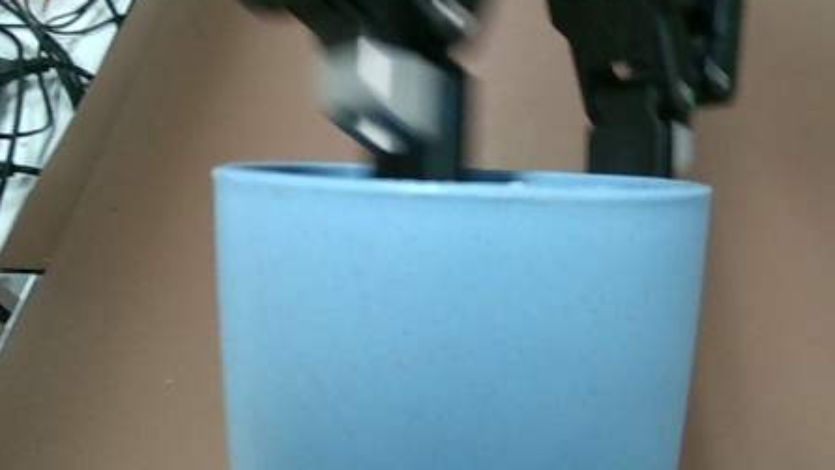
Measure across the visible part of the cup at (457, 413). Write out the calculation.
True size ≈ 6.7 cm
Opposite edges: (225, 413), (686, 413)
Apparent size = 686 - 225 = 461 px
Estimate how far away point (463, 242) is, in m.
0.08
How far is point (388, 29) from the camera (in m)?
0.14
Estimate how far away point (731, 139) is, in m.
0.61
